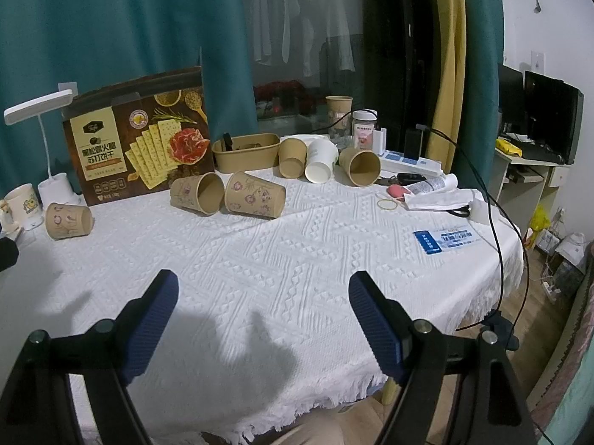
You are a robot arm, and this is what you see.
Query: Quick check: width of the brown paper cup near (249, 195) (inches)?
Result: Around 2.4 inches, I'd say.
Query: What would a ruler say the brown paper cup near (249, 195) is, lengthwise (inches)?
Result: Estimated 3.8 inches.
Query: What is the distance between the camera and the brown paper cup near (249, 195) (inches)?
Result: Maybe 16.2 inches.
